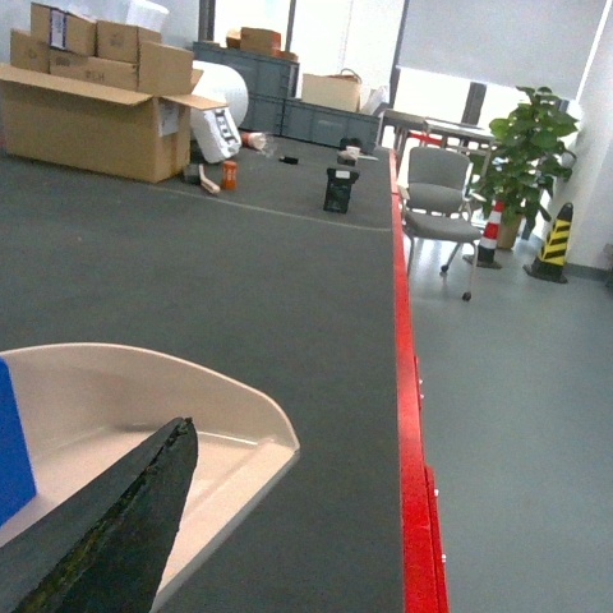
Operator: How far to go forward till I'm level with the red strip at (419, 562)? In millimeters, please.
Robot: It's 215 millimeters.
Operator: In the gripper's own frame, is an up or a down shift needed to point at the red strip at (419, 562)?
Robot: In the end effector's frame, the vertical direction toward the red strip at (419, 562) is down.
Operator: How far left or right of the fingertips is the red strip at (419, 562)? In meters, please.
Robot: Estimate: 0.045 meters to the right.
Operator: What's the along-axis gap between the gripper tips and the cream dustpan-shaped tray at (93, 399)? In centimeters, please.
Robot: I'd say 17.8 centimeters.
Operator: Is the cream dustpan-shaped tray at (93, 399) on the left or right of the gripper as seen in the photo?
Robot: Pretty sure it's left.
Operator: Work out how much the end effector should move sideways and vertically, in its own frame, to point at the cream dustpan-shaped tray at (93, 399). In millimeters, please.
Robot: Go 182 millimeters to the left and 140 millimeters down.
